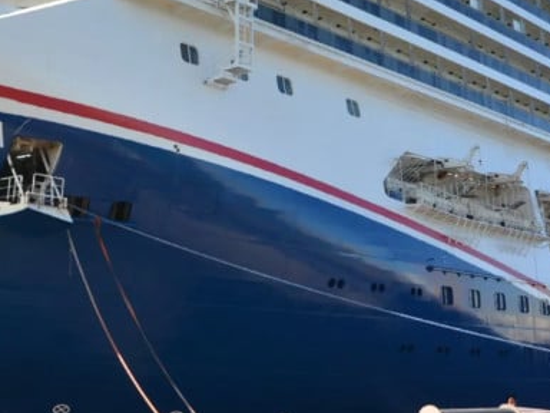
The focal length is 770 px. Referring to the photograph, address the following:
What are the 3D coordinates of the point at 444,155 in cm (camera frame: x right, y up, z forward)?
(330, 112, 1754)

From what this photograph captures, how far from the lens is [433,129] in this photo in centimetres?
1752

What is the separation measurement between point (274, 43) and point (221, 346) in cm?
526

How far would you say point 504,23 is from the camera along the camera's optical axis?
23918mm

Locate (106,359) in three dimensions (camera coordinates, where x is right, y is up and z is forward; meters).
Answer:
(-2.22, -2.02, 10.19)

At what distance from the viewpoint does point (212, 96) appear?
11978 mm

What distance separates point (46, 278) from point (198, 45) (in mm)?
4678

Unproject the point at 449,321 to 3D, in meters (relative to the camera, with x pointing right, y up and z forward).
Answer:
(2.80, -1.93, 15.03)

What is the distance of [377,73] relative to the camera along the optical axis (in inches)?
611

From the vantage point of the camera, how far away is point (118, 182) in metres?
10.0

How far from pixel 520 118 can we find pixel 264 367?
1167cm

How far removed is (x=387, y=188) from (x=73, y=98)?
7158 mm

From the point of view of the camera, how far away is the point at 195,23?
1217cm

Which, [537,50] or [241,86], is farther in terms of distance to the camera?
[537,50]

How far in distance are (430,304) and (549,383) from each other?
4500mm

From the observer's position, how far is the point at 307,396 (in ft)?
41.2

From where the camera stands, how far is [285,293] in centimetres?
1192

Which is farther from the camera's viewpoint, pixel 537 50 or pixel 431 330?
pixel 537 50

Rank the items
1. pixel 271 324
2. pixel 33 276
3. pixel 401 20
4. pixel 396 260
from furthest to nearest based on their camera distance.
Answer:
pixel 401 20 > pixel 396 260 > pixel 271 324 > pixel 33 276

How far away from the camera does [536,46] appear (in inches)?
931

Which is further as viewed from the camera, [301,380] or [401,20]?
[401,20]

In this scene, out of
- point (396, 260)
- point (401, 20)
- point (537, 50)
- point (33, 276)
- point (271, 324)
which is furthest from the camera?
point (537, 50)

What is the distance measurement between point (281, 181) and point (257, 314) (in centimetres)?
210
